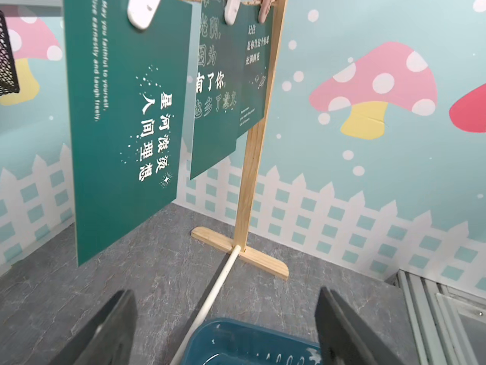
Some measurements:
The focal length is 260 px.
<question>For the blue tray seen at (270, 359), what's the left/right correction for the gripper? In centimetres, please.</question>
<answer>Right by 6.8 centimeters.</answer>
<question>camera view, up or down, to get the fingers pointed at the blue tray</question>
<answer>Down.</answer>
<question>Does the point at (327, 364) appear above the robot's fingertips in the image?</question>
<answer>No.</answer>
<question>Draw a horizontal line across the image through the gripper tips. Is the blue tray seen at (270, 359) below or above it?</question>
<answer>Below.</answer>
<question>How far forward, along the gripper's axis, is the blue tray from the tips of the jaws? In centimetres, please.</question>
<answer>~15.1 centimeters.</answer>
